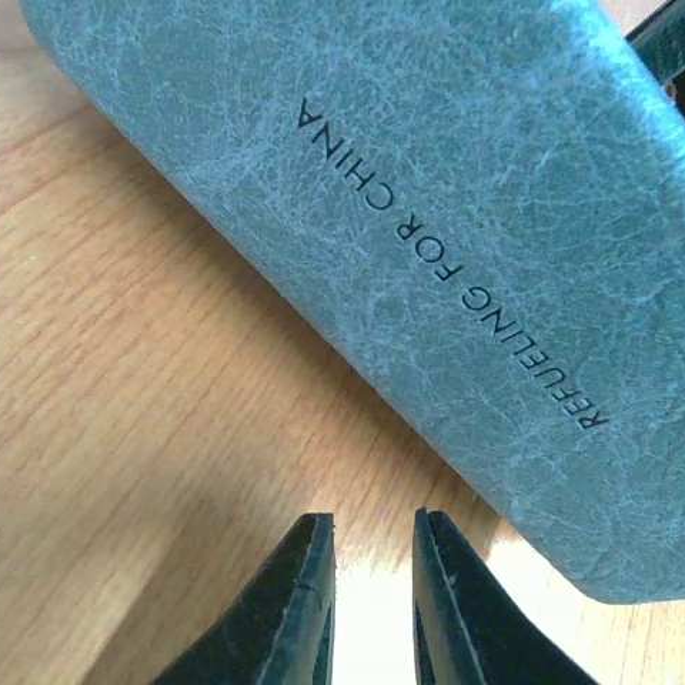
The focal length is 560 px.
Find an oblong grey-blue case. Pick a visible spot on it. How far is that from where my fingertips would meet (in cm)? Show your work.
Where the fingertips would meet: pixel (372, 548), depth ≈ 9.5 cm
Oblong grey-blue case: pixel (473, 189), depth ≈ 7.1 cm
Forward = object depth − fingertip depth = 7.1 − 9.5 = -2.4 cm
Right of the fingertips ≈ 1.2 cm
Down from the fingertips ≈ -5.5 cm
Distance = √(forward² + right² + down²) = √((-2.4)² + 1.2² + (-5.5)²) = 6.1 cm
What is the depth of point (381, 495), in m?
0.124
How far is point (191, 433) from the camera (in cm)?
10.4
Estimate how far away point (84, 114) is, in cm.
11.1
